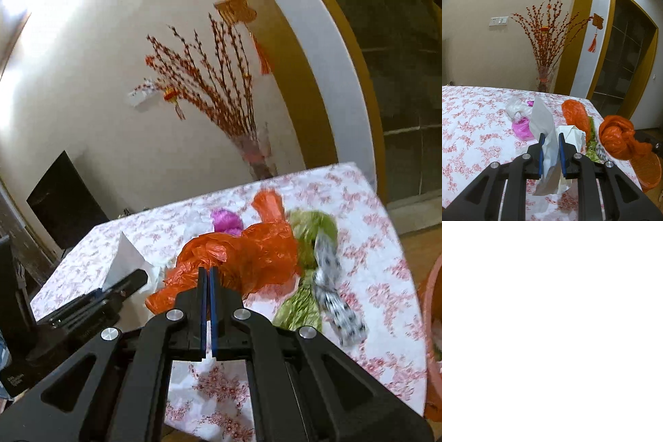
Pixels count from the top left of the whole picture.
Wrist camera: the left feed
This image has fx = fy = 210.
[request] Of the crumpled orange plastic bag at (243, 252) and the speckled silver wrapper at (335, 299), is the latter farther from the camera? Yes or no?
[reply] yes
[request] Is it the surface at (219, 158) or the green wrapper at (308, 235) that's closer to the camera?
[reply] the green wrapper at (308, 235)
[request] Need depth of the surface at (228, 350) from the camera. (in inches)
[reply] 2.6 in
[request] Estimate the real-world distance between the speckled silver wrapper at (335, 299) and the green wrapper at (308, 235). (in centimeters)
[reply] 10.2 cm
